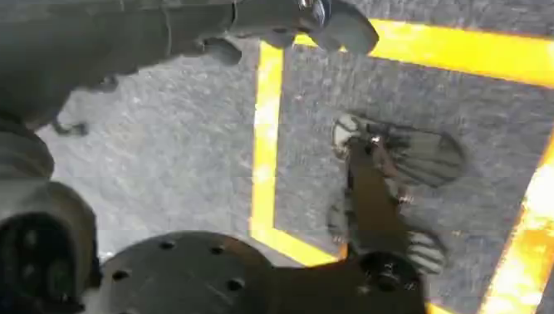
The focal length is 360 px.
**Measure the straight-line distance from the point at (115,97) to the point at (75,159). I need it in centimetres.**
About 30.8 centimeters.

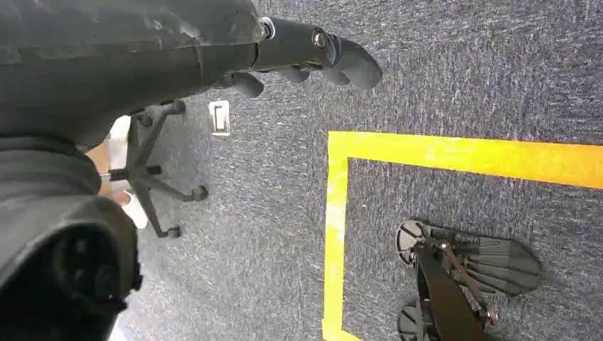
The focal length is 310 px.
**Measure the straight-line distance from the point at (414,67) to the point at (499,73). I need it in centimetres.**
About 11.9 centimeters.

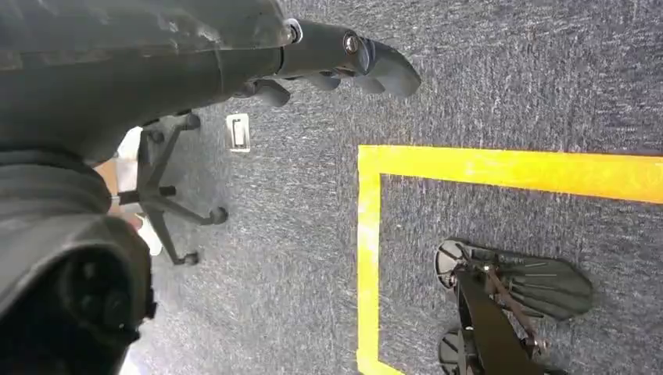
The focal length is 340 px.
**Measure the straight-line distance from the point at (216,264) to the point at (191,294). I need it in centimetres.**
About 19.6 centimeters.

